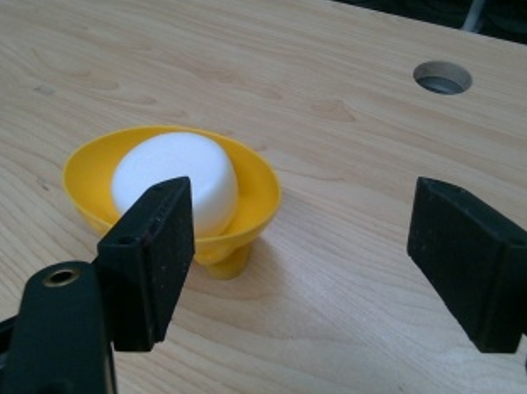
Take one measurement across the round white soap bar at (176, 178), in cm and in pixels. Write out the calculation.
Real size ≈ 6.5 cm
Edges: (121, 161), (236, 198)
Size in the image = √((236 - 121)² + (198 - 161)²) = 121 px
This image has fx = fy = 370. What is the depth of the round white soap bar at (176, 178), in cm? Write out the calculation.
Distance from the camera = focal length × real size / size in the image = 370 × 6.5 / 121 = 19.9 cm
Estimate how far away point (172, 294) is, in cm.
8.4
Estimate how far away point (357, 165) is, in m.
0.271
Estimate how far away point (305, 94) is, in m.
0.324
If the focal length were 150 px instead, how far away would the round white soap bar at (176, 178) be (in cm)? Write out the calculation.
Distance from the camera = focal length × real size / size in the image = 150 × 6.5 / 121 = 8.1 cm
